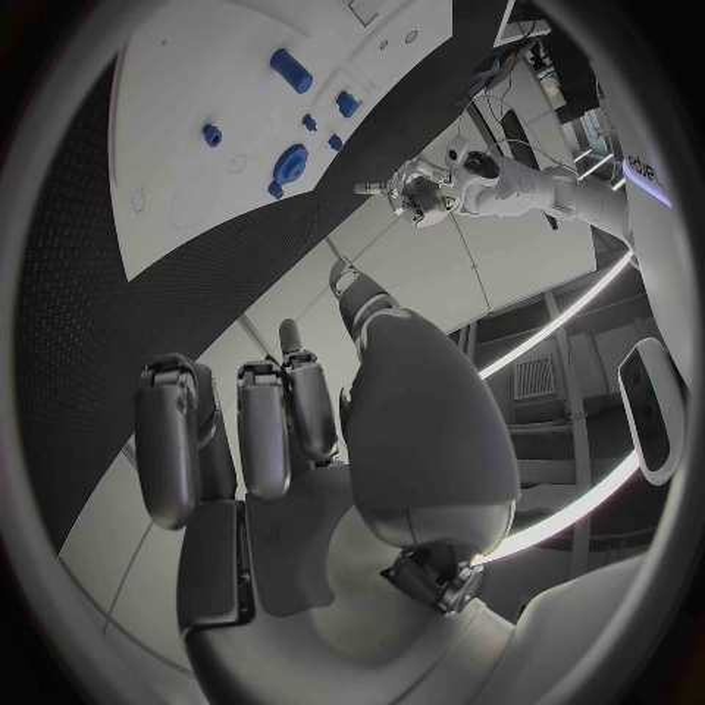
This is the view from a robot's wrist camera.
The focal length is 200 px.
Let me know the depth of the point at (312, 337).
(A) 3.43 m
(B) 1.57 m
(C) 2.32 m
B
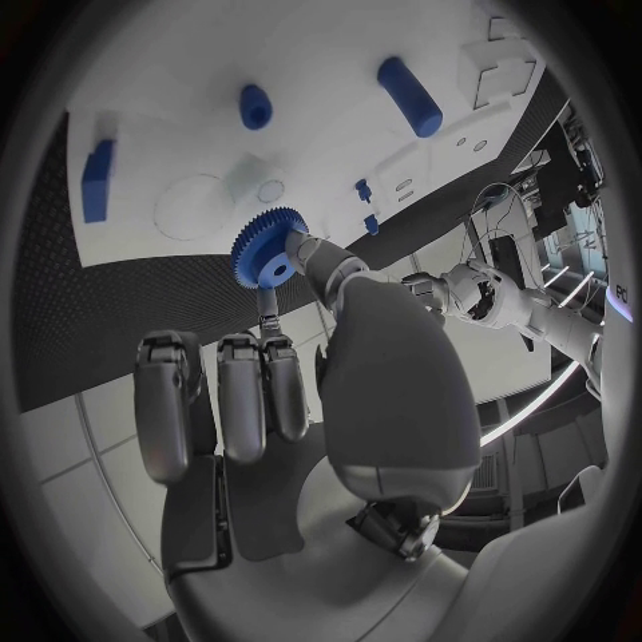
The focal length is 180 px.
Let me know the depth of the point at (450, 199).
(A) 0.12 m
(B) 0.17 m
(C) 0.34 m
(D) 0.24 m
C
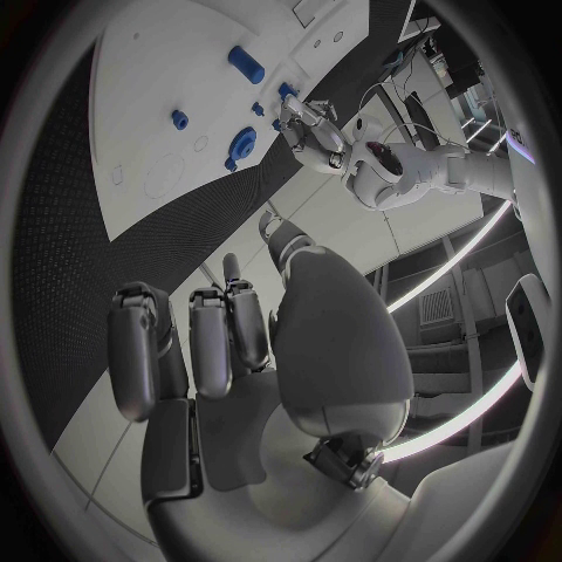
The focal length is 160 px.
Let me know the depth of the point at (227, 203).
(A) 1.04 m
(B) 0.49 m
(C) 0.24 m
B
